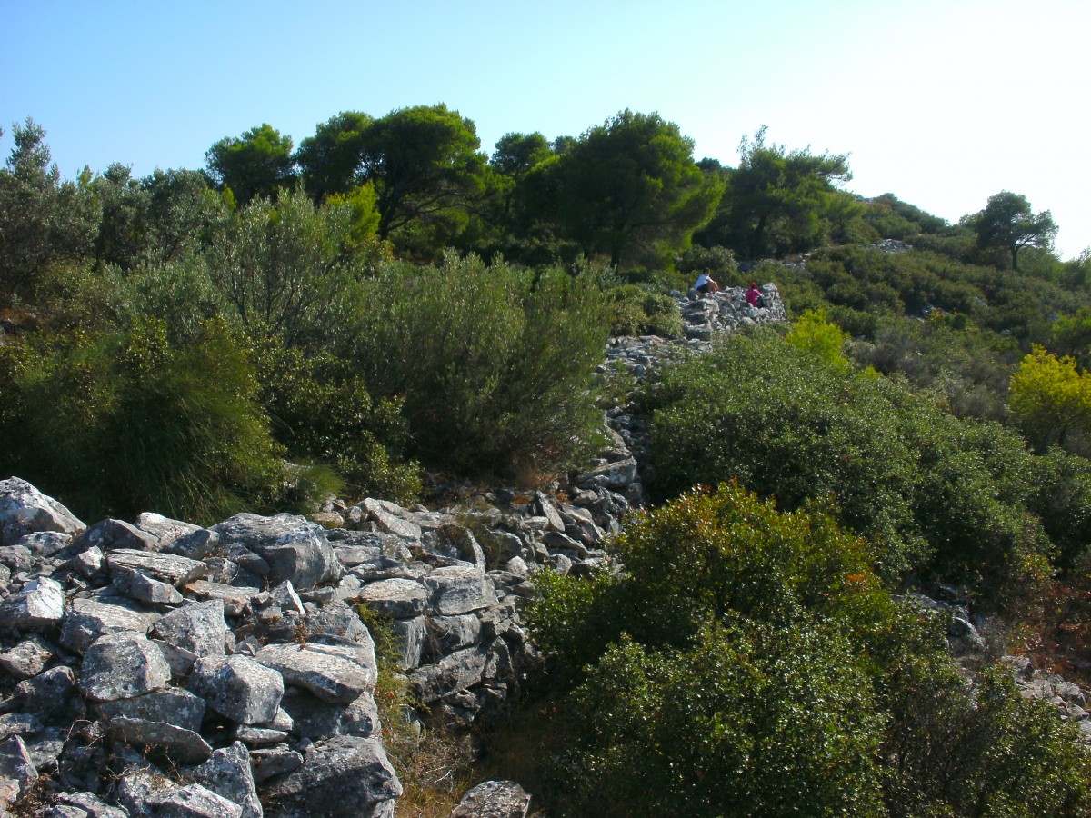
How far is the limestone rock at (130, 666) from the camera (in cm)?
361.3
